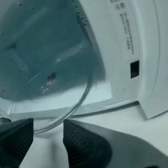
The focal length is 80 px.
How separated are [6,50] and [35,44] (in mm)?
137

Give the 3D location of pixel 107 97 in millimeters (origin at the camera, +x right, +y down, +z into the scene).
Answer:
(36, 21, 131)

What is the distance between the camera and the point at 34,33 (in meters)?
0.245

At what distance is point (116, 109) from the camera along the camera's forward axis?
16.4 cm

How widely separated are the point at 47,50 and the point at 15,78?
186 millimetres

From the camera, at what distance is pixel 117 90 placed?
120 mm

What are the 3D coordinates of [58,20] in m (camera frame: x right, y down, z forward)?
(-0.069, -0.223, 0.231)

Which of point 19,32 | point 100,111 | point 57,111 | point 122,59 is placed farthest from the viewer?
point 19,32

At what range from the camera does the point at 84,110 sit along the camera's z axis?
148mm

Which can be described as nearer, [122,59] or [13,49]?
[122,59]

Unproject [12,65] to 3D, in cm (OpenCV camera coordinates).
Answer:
(-29.4, -7.8, 25.0)

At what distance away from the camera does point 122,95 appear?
0.127 metres

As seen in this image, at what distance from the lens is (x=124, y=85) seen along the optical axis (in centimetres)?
11.4

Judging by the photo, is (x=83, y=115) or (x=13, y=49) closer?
(x=83, y=115)

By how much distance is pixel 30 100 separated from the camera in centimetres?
18.4

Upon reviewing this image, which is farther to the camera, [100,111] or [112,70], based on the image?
[100,111]

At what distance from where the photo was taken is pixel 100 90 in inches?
5.60

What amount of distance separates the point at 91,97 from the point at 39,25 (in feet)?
0.989

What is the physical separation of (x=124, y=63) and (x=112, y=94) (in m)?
0.050

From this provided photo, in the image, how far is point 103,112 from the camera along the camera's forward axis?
0.169 meters

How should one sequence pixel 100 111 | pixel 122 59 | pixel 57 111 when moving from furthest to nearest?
pixel 100 111 > pixel 57 111 > pixel 122 59

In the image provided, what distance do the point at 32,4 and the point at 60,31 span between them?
140mm

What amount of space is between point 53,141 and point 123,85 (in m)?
0.158
